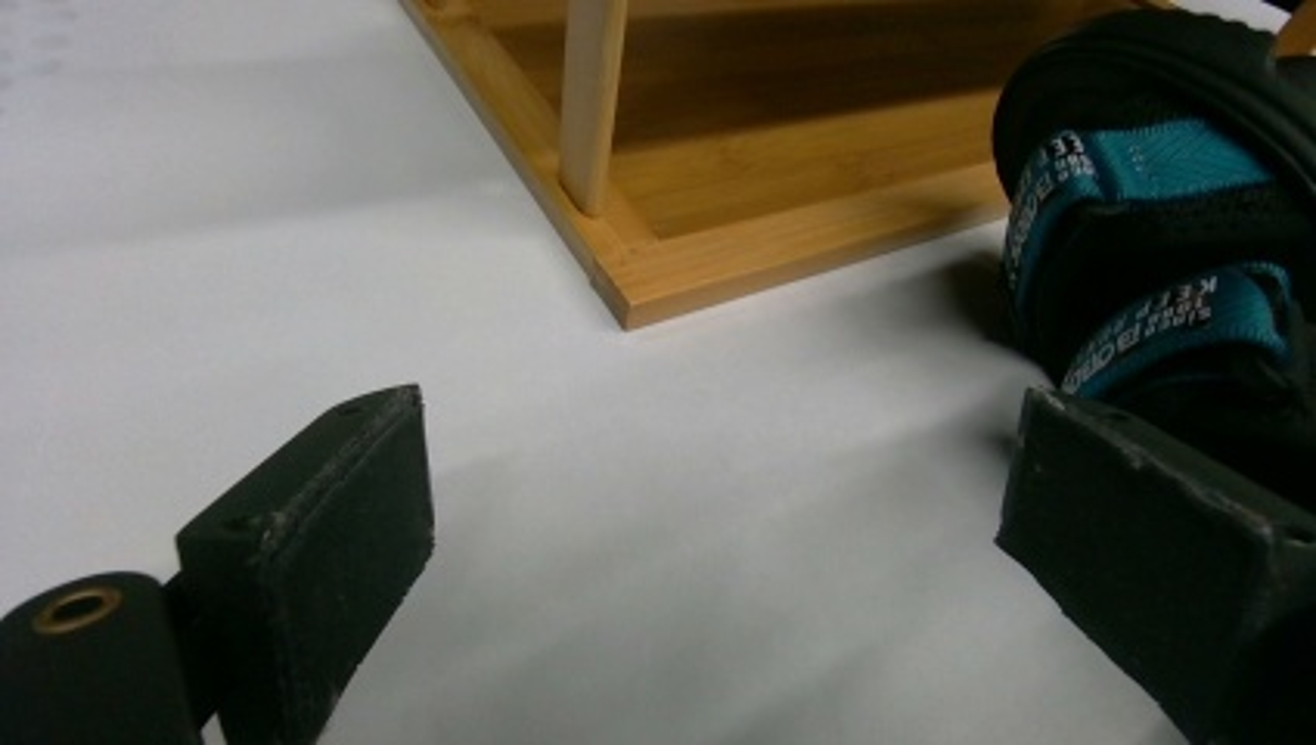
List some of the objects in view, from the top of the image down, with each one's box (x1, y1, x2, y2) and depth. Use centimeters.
wooden rack: [403, 0, 1139, 329], 22.7 cm
black and teal sandal: [993, 9, 1316, 745], 14.5 cm

